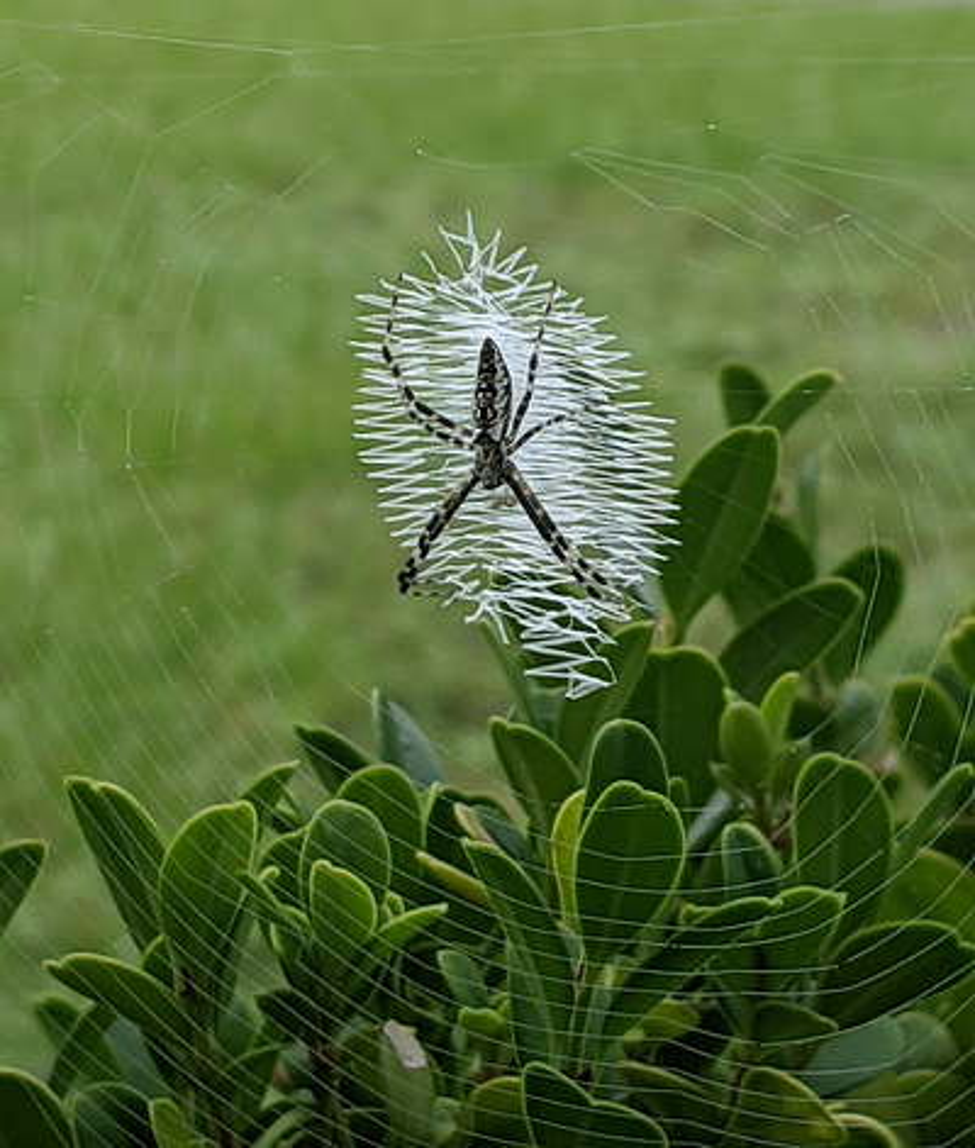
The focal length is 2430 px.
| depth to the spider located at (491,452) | 0.314 m |
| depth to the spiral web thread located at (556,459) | 0.318 m |
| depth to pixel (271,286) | 0.323 m |
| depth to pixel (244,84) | 0.329 m |
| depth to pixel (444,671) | 0.325 m |
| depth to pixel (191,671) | 0.340 m |
